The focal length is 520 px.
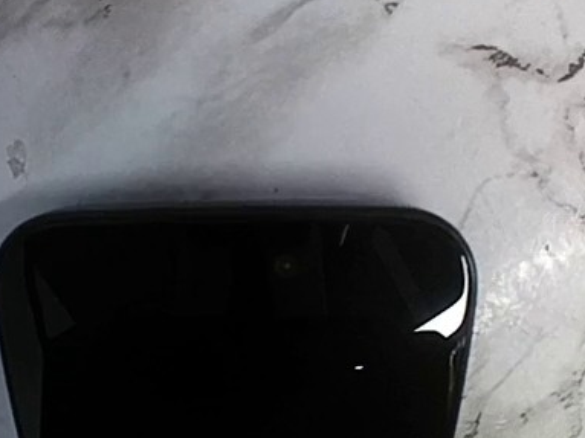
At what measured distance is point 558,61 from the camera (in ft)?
0.262

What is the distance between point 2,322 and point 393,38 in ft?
0.251

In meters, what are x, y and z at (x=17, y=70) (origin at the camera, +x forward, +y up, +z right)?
(0.071, 0.025, -0.042)

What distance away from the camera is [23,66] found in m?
0.071

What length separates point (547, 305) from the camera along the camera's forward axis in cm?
8.6

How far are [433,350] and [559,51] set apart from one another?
0.056 metres

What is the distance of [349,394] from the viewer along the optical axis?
7.8 centimetres

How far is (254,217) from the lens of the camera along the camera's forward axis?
0.073 metres

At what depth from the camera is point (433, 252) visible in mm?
76

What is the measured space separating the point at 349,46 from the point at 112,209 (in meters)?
0.043

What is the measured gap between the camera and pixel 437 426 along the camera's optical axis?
80mm

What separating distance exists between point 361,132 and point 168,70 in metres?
0.030

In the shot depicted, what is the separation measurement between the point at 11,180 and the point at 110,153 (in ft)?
0.057

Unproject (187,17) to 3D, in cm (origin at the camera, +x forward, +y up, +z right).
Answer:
(7.3, 3.1, -1.5)

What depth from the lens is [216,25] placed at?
7.4 centimetres

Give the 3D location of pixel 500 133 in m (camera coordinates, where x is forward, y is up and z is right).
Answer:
(0.080, 0.015, 0.034)

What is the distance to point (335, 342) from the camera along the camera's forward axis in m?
0.077
